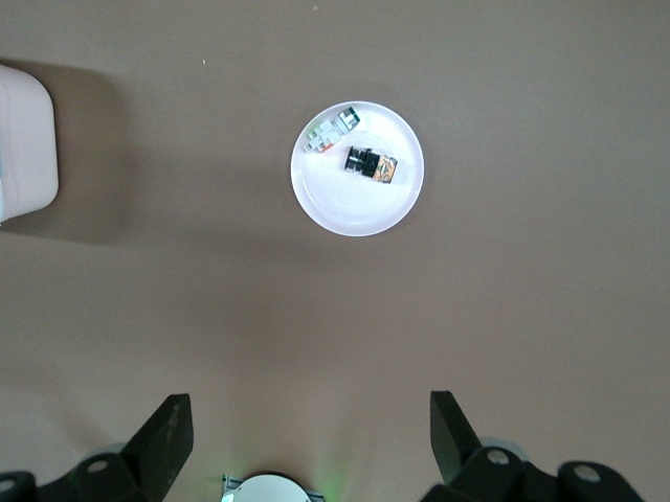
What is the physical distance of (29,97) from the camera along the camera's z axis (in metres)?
0.532

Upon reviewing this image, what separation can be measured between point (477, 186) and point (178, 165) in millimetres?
435

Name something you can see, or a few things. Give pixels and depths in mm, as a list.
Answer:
- plate [356,215]: 591 mm
- switch [372,163]: 548 mm

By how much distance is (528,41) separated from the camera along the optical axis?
516mm

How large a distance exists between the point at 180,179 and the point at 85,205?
0.163 metres

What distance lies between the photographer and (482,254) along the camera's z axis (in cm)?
59.4

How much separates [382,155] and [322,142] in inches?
3.38

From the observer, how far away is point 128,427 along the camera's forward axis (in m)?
0.729

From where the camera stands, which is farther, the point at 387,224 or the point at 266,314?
the point at 266,314

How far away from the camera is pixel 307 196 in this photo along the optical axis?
586 millimetres

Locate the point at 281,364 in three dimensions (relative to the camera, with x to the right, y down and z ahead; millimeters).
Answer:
(-93, 185, 669)

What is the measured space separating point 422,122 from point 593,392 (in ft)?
1.643

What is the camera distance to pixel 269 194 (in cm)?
59.6

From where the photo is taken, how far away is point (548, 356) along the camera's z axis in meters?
0.626

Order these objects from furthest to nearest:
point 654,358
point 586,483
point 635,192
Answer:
point 654,358, point 635,192, point 586,483

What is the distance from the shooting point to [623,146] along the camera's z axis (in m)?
0.540

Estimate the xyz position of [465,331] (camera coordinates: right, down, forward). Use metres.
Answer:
(0.198, 0.122, 0.627)
